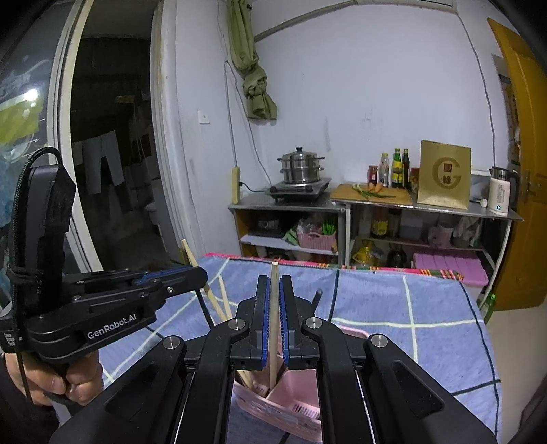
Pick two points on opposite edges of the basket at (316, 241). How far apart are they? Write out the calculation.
True size ≈ 22.1 cm
Edges: (299, 241), (336, 241)
Apparent size = 336 − 299 = 37 px
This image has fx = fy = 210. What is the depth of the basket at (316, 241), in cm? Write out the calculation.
Depth = focal length × true size ÷ apparent size = 210 × 22.1 ÷ 37 = 125.4 cm
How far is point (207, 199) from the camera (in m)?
1.20
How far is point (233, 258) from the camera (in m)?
0.61
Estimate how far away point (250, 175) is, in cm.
150.0
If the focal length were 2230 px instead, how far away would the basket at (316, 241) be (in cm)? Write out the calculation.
Depth = focal length × true size ÷ apparent size = 2230 × 22.1 ÷ 37 = 1332.0 cm
